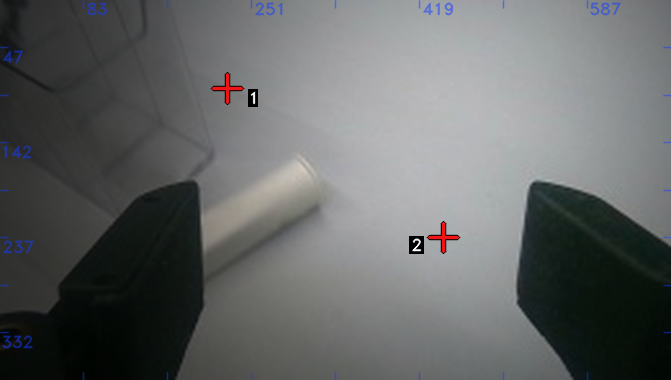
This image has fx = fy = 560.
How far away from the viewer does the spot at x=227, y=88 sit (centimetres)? 32.4cm.
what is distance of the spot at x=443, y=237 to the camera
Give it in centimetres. 25.4cm.
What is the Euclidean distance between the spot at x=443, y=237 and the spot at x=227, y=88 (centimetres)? 15.4cm.
